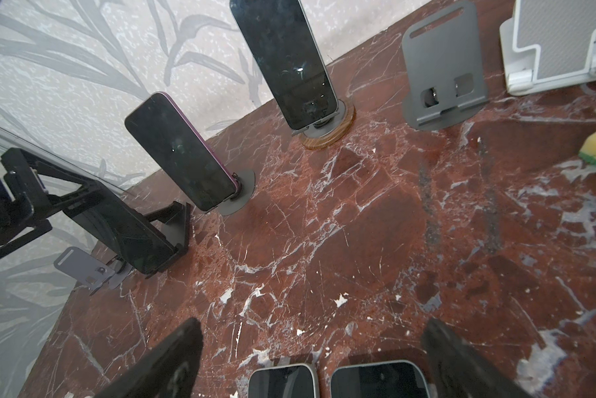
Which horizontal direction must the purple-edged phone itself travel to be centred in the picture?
right
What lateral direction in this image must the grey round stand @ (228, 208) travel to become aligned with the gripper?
right
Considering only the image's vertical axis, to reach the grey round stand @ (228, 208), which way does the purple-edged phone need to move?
down
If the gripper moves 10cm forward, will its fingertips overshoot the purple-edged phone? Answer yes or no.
No
